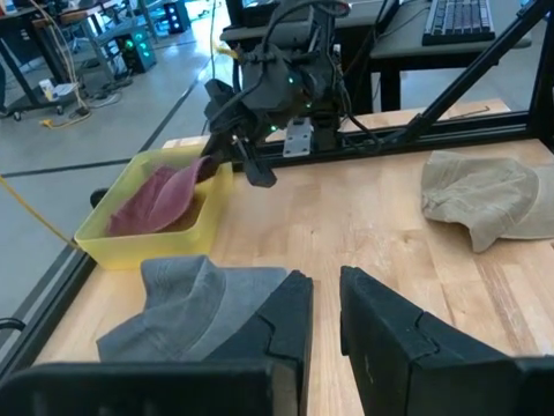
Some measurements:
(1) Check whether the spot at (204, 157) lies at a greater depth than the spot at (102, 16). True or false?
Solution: false
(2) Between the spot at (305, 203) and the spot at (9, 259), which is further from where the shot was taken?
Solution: The spot at (9, 259), it's more distant.
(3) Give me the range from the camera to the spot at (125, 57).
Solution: The camera is 4.97 m from the spot at (125, 57).
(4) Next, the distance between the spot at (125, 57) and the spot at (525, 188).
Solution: Looks like 5.43 m.
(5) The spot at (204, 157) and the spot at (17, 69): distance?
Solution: About 4.75 m apart.
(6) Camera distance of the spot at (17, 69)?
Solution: Depth: 4.17 m.
